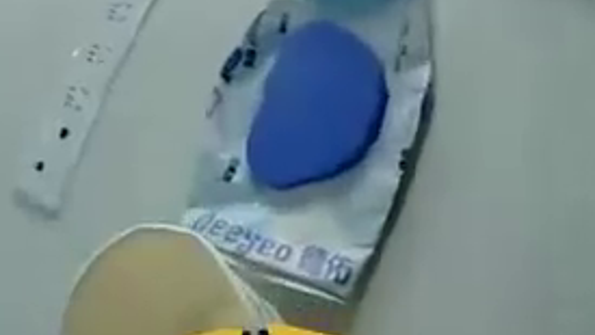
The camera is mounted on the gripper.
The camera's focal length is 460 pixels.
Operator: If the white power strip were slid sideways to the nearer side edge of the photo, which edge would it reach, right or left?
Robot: left
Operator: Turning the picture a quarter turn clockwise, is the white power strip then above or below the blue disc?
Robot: above
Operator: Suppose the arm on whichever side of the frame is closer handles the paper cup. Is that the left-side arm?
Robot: yes
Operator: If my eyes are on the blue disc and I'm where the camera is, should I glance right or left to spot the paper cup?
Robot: left
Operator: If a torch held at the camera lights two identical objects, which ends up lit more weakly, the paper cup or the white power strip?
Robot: the white power strip
